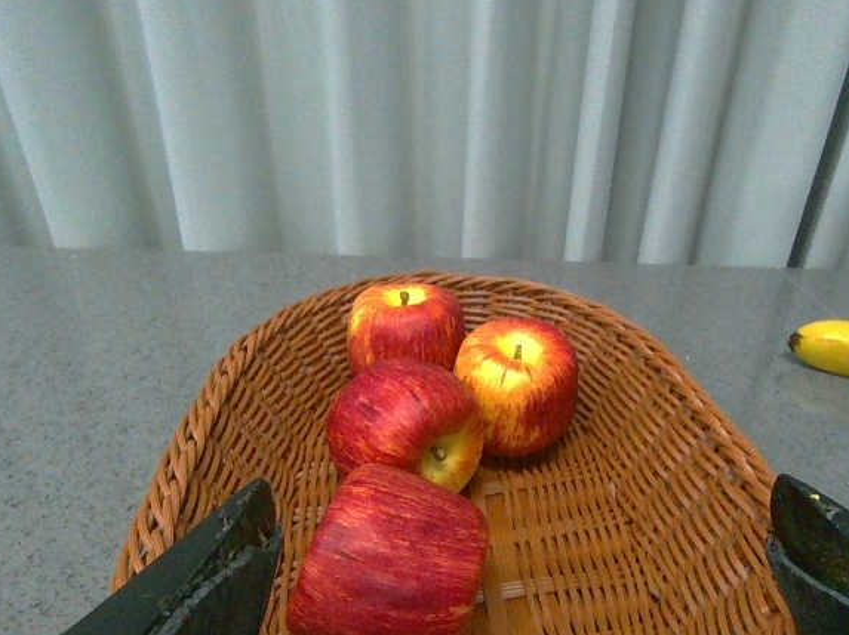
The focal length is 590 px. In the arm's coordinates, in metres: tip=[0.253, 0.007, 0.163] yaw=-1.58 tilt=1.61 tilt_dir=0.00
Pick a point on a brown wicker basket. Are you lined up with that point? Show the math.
Brown wicker basket: pixel (631, 595)
Where the gripper would land, going straight down: below the picture
Error right in the picture ≈ 0.069 m
Error up in the picture ≈ 0.095 m
Picture right, in the arm's axes = (cos(yaw), sin(yaw)) = (cos(-1.58), sin(-1.58)) = (-0.009, -1.000)
Picture up, in the arm's axes = (-sin(yaw), cos(yaw)) = (1.000, -0.009)
Move = error right × picture right + error up × picture up = 0.069 × (-0.009, -1.000) + 0.095 × (1.000, -0.009) = (0.094, -0.070) m
Goal = tip + move = (0.253, 0.007) + (0.094, -0.070) = (0.347, -0.063) m
Distance to move = √(0.094² + (-0.070)²) = 0.117 m
Lined up (within 0.02 m)? 0.117 ≥ 0.02, so no
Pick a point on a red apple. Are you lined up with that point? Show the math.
Red apple: pixel (516, 363)
Where the gripper would land, going straight down: below the picture
Error right in the picture ≈ 0.021 m
Error up in the picture ≈ 0.179 m
Picture right, in the arm's axes = (cos(yaw), sin(yaw)) = (cos(-1.58), sin(-1.58)) = (-0.009, -1.000)
Picture up, in the arm's axes = (-sin(yaw), cos(yaw)) = (1.000, -0.009)
Move = error right × picture right + error up × picture up = 0.021 × (-0.009, -1.000) + 0.179 × (1.000, -0.009) = (0.179, -0.023) m
Goal = tip + move = (0.253, 0.007) + (0.179, -0.023) = (0.432, -0.016) m
Distance to move = √(0.179² + (-0.023)²) = 0.180 m
Lined up (within 0.02 m)? 0.180 ≥ 0.02, so no
